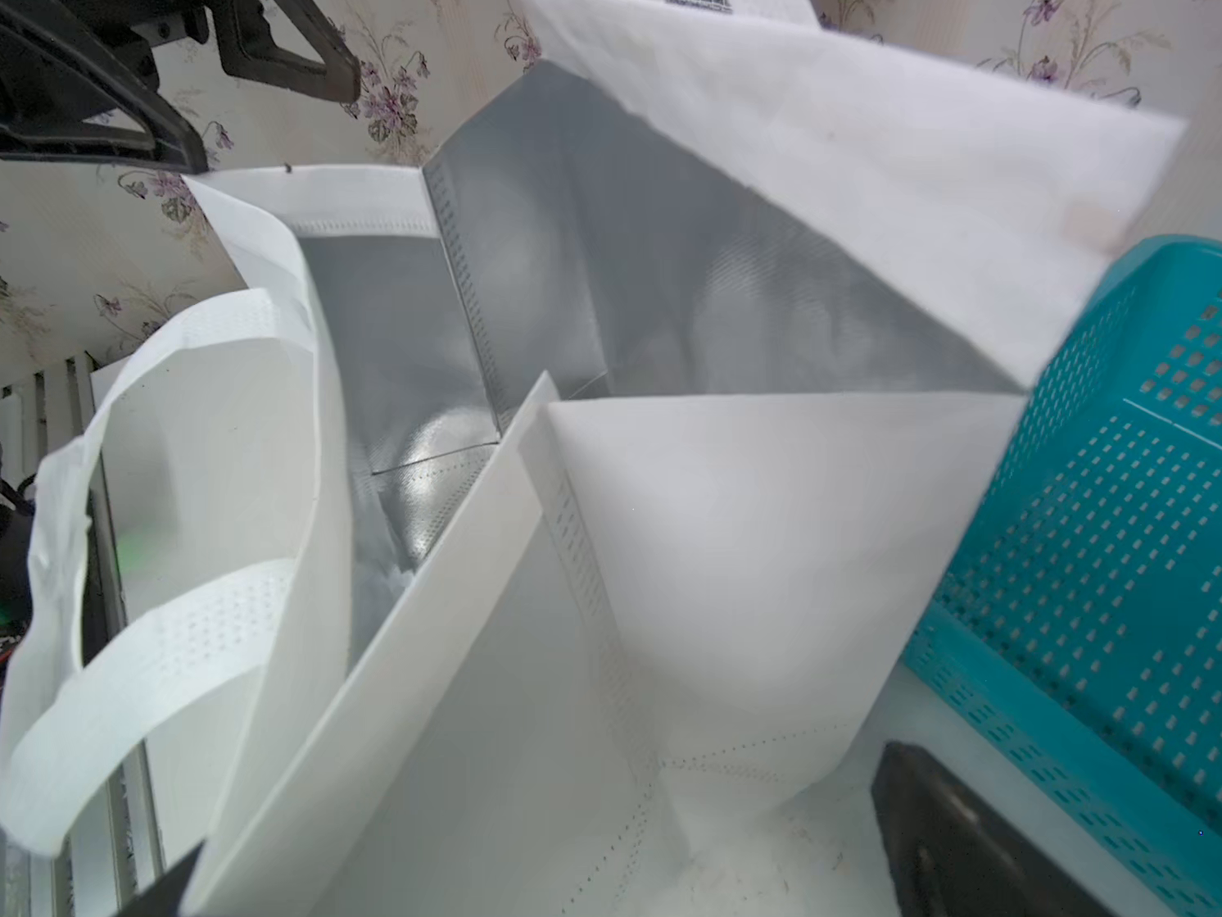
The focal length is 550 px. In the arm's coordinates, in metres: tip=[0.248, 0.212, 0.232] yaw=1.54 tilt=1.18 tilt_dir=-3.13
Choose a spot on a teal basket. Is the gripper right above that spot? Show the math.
Teal basket: pixel (1150, 634)
Spot straight below the gripper: (656, 901)
Error right in the picture ≈ 0.288 m
Error up in the picture ≈ 0.114 m
Picture right, in the arm's axes = (cos(yaw), sin(yaw)) = (cos(1.54), sin(1.54)) = (0.031, 1.000)
Picture up, in the arm's axes = (-sin(yaw), cos(yaw)) = (-1.000, 0.031)
Move = error right · picture right + error up · picture up = 0.288 · (0.031, 1.000) + 0.114 · (-1.000, 0.031) = (-0.105, 0.292) m
New position = tip + move = (0.248, 0.212) + (-0.105, 0.292) = (0.143, 0.504) m
Length of the move = √((-0.105)² + 0.292²) = 0.310 m
Lined up (within 0.02 m)? 0.310 ≥ 0.02, so no
